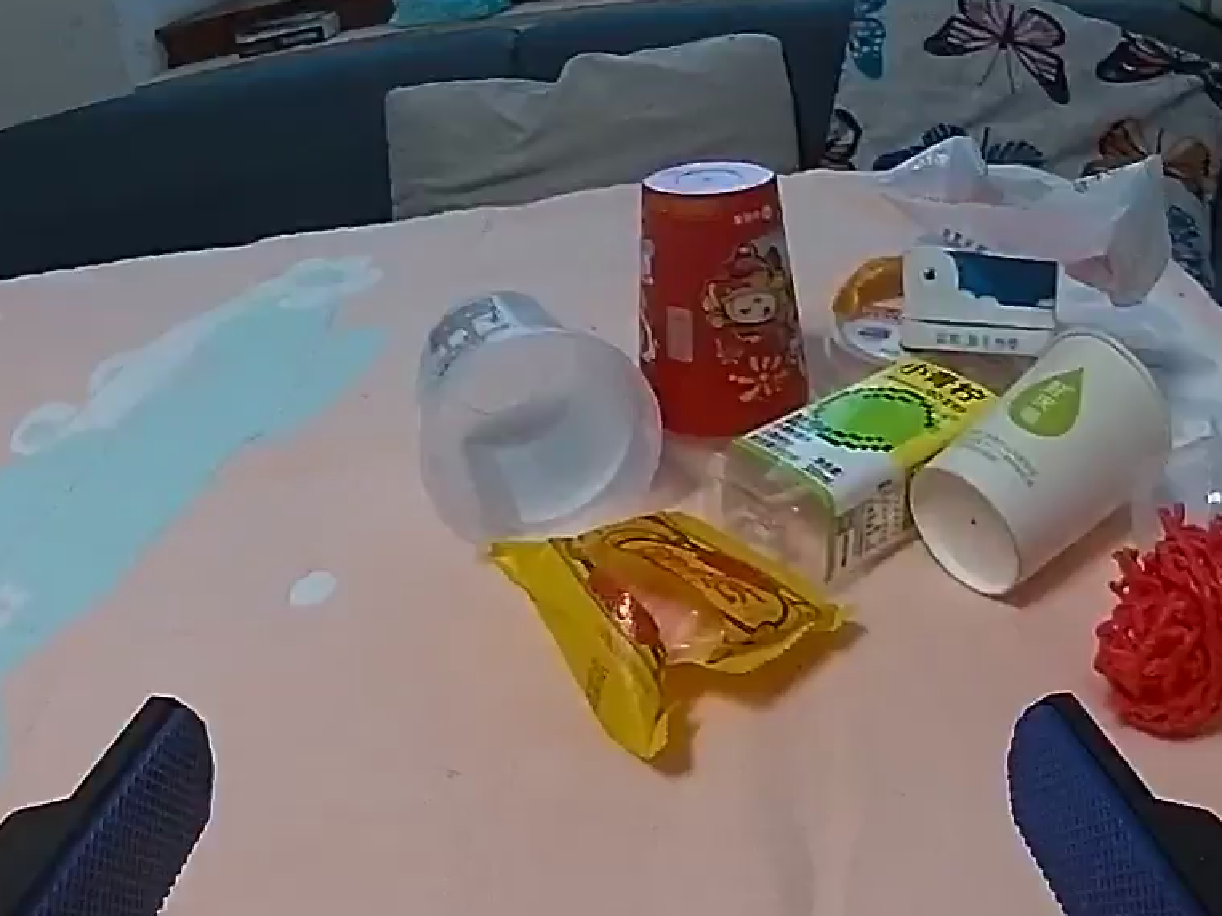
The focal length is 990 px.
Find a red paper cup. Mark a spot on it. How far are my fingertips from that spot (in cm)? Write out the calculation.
Where the fingertips would meet: pixel (598, 686), depth ≈ 13.1 cm
Red paper cup: pixel (724, 361), depth ≈ 40.4 cm
Ahead = object depth − fingertip depth = 40.4 − 13.1 = 27.3 cm
Right of the fingertips ≈ 5.1 cm
Down from the fingertips ≈ -6.3 cm
Straight-line distance = √(ahead² + right² + down²) = √(27.3² + 5.1² + (-6.3)²) = 28.5 cm
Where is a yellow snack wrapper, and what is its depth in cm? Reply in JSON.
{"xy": [644, 599], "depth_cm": 30.3}
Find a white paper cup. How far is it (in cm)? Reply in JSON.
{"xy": [1080, 433], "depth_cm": 30.9}
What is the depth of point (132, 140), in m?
1.480
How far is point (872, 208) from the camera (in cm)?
66.1
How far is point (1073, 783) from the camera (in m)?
0.093
